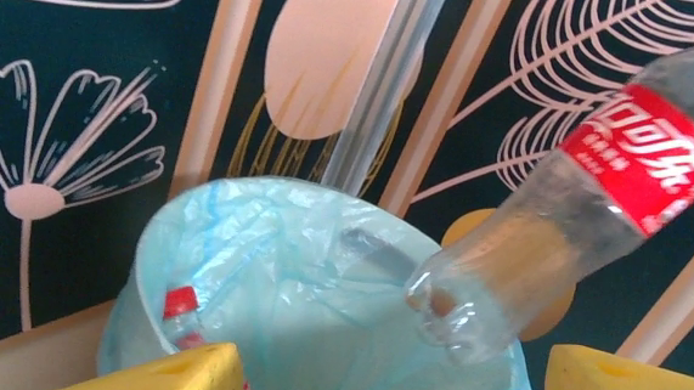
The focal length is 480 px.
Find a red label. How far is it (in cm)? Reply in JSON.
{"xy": [649, 156], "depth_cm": 21.1}
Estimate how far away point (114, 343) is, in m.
0.261
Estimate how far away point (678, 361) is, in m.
0.530
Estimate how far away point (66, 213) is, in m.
0.373
